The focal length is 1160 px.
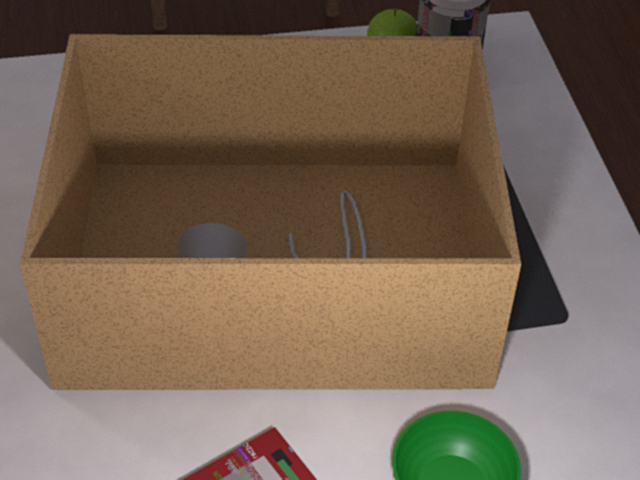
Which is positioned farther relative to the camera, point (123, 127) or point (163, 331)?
point (123, 127)

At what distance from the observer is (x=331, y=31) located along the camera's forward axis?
1.419 metres

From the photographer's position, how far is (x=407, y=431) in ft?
3.214

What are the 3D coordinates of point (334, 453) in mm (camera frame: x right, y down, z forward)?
(13, 186, 1004)

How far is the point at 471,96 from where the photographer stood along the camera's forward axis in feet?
3.755

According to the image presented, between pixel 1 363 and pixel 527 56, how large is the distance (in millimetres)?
717

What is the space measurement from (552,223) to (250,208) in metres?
0.314

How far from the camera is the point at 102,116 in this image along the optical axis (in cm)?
119.1

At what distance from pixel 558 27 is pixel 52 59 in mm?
1460

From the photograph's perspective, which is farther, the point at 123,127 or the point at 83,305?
the point at 123,127

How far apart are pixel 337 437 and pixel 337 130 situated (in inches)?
13.70

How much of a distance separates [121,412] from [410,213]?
0.367 metres

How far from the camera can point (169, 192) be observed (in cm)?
121.3

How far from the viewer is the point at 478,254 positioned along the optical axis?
110.0 cm

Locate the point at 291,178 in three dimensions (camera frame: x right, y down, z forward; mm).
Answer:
(-30, -66, 1231)

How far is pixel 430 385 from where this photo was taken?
104.5 cm

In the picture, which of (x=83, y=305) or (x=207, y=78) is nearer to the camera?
(x=83, y=305)

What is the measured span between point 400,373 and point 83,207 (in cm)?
36.9

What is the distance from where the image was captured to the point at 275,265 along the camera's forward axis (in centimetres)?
92.4

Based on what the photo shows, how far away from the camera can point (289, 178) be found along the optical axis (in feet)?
4.039

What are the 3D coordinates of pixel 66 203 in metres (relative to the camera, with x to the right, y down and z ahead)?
(-0.236, -0.034, 1.075)
